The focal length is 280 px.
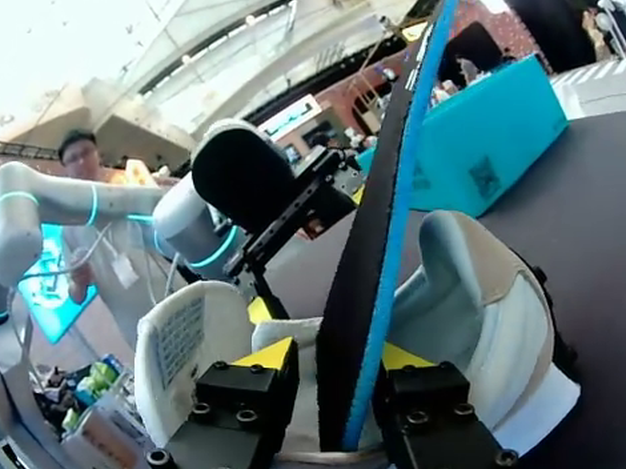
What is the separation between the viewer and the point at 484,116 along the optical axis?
0.965 feet

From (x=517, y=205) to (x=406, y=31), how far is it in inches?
254.71

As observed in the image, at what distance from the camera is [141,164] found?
466.8cm

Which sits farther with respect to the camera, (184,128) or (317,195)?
(184,128)

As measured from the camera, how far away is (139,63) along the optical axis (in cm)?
402.2

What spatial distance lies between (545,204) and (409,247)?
0.204 m

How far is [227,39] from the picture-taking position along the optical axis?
490.9cm

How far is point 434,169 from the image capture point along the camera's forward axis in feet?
1.135

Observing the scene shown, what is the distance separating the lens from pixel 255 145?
8.01 inches

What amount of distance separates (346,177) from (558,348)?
190mm

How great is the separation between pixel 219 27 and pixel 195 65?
103.2 cm

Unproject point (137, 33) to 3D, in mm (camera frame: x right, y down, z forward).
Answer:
(-3305, -3643, 3388)

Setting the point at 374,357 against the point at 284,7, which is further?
the point at 284,7

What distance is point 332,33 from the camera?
5.758 m

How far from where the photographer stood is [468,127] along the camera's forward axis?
29.5 centimetres

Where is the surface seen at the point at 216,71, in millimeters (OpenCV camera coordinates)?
(-2354, -3844, 5568)

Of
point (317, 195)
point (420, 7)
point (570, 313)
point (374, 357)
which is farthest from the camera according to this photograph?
point (420, 7)

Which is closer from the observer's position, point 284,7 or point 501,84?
point 501,84

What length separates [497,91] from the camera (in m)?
0.290

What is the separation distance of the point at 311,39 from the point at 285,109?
2.048 metres

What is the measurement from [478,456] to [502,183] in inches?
14.32

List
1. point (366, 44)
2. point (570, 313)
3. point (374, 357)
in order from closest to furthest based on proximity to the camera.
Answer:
point (374, 357)
point (570, 313)
point (366, 44)

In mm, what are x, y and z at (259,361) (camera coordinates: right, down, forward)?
(-20, 47, 95)
